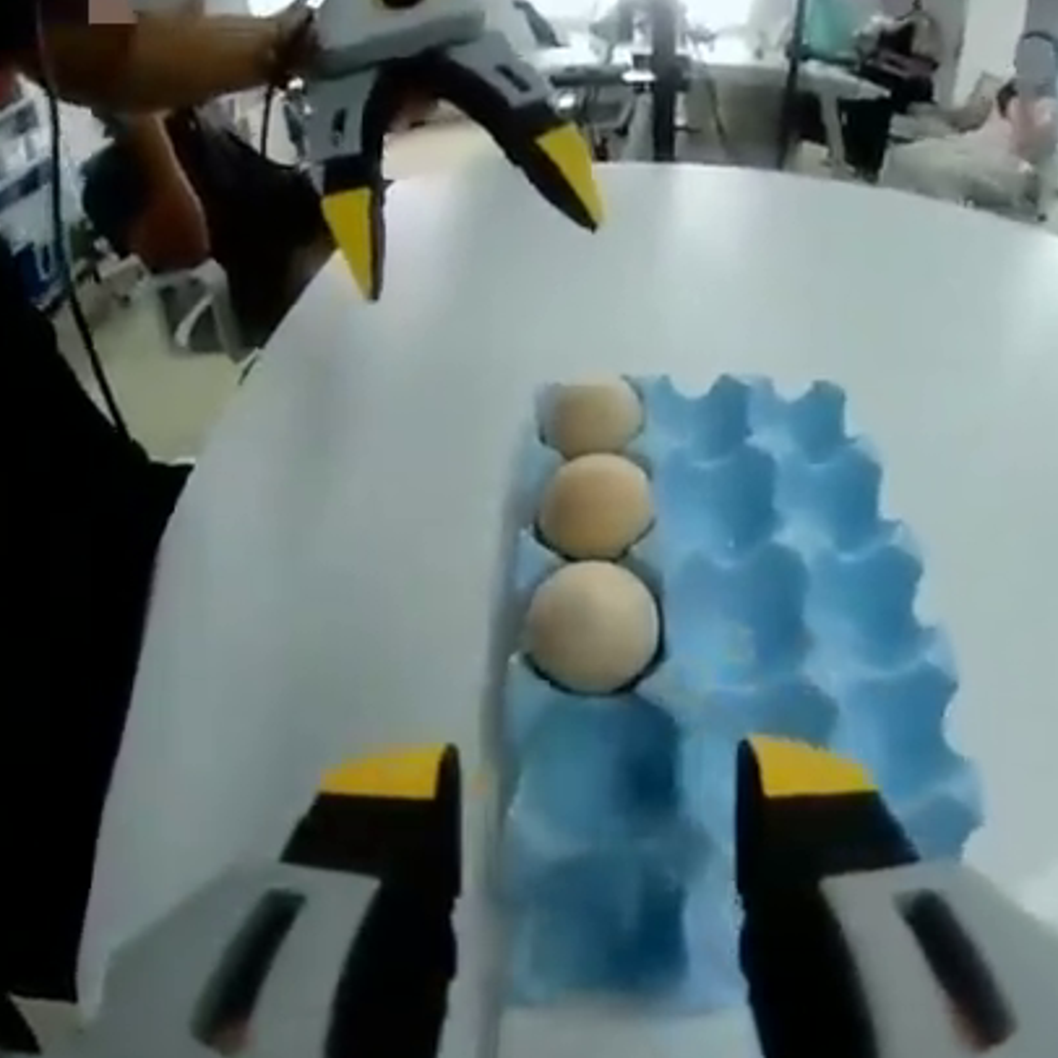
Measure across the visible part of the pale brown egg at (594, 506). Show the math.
Physical span ≈ 3.9 cm
Endpoints: (540, 506), (652, 506)
Span in pixels = 652 − 540 = 112 px
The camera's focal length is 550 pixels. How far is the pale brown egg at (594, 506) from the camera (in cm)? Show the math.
Depth = focal length × physical span ÷ span in pixels = 550 × 3.9 ÷ 112 = 19.2 cm
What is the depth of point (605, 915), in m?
0.118
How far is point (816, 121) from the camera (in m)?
1.788
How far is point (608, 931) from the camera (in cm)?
11.5
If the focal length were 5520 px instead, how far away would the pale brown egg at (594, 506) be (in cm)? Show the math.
Depth = focal length × physical span ÷ span in pixels = 5520 × 3.9 ÷ 112 = 192.2 cm
